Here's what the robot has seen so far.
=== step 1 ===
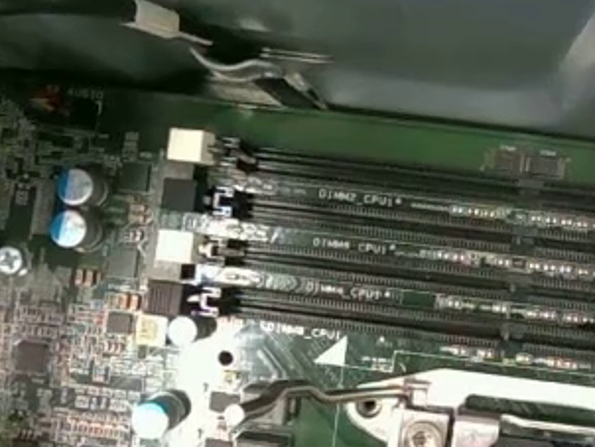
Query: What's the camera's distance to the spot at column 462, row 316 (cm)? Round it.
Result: Approx. 17 centimetres.
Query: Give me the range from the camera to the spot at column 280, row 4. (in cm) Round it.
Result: Approx. 13 centimetres.
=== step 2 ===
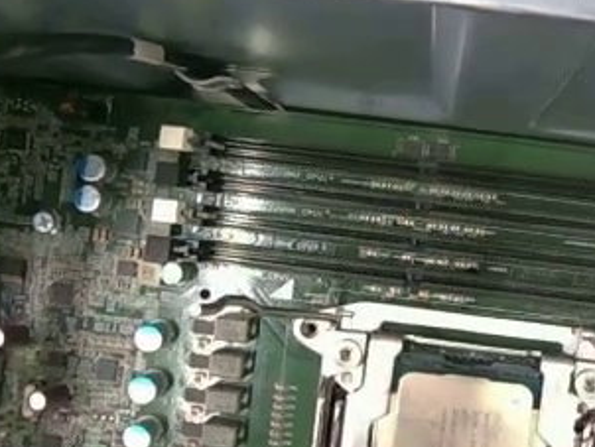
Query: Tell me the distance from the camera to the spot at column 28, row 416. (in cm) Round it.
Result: Approx. 24 centimetres.
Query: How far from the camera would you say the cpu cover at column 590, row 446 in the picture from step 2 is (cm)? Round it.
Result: Approx. 21 centimetres.
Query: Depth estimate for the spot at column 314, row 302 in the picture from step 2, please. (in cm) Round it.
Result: Approx. 23 centimetres.
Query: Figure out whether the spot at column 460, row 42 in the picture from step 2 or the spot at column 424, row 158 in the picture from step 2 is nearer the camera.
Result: The spot at column 460, row 42 in the picture from step 2.
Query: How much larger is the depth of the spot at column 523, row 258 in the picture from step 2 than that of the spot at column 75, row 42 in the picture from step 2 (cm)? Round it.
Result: Approx. 4 centimetres.
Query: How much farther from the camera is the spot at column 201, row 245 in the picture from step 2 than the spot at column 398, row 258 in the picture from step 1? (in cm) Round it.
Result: 7 centimetres.
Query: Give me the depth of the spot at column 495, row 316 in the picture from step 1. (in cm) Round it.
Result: Approx. 16 centimetres.
